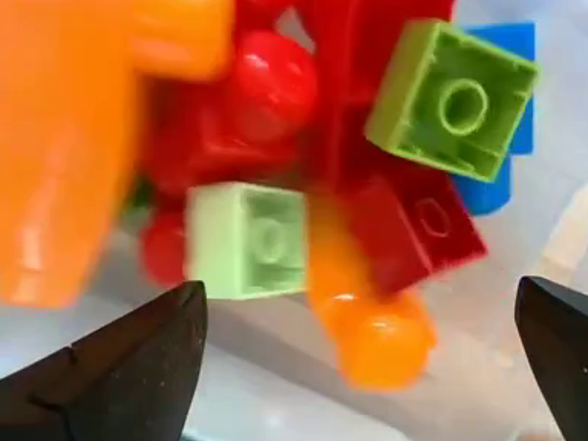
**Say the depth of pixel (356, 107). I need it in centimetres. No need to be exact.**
13 cm.

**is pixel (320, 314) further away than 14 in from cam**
Nope.

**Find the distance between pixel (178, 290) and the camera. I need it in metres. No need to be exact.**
0.10 m.

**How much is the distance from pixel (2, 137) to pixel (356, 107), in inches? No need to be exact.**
3 in.

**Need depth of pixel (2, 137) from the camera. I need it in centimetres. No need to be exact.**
12 cm.

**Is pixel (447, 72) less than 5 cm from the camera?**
Nope.

